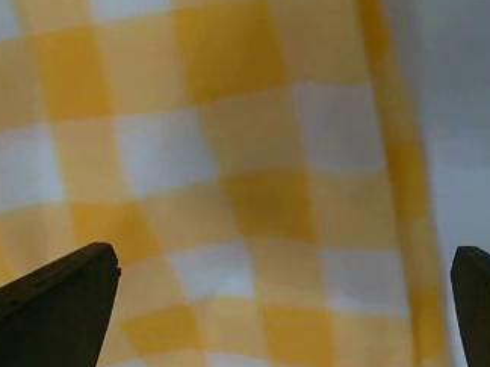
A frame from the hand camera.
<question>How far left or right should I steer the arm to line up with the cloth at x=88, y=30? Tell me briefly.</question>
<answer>Close to 56 millimetres left.</answer>
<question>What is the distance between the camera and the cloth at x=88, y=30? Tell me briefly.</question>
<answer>Approximately 169 millimetres.</answer>
